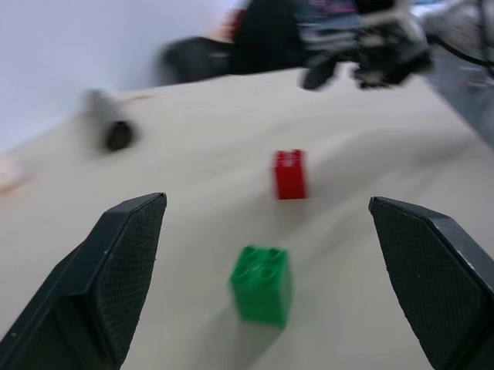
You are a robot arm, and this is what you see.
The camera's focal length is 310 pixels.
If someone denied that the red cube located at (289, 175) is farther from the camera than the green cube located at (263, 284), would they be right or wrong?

wrong

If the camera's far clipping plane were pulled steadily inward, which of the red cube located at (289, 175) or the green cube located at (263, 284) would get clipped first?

the red cube

